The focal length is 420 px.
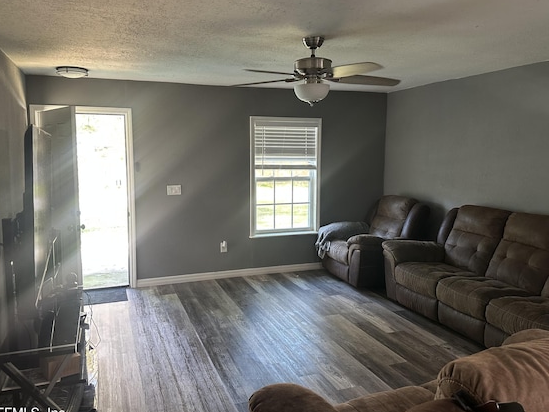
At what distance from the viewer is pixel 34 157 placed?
232 cm

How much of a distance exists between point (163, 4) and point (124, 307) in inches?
129

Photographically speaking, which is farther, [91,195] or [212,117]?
[91,195]

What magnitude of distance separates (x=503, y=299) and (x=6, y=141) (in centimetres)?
416

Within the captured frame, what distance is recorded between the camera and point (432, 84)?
17.4 feet

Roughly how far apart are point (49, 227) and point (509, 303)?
3483 millimetres

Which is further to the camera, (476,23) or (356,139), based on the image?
(356,139)

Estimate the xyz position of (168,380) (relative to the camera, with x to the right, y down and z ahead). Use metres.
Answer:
(-0.77, 1.27, 3.10)

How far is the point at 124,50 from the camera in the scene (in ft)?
11.1

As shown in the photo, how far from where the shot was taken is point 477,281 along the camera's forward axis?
3.95 meters

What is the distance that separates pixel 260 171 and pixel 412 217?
2008 mm

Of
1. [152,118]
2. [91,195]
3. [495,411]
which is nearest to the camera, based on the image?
[495,411]

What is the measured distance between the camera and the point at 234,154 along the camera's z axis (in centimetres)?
547

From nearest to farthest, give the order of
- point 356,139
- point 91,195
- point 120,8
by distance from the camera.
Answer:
point 120,8 → point 356,139 → point 91,195

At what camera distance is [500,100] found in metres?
4.44

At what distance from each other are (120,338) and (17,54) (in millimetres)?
2597

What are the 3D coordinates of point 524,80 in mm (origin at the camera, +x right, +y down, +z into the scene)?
(2424, -1220, 4175)

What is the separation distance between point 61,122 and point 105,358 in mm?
1900

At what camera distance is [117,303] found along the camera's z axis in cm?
464

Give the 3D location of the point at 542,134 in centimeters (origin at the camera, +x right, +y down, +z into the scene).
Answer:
(251, -67, 406)

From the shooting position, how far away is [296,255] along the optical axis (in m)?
5.95

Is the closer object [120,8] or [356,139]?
[120,8]

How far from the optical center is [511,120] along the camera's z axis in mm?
4359
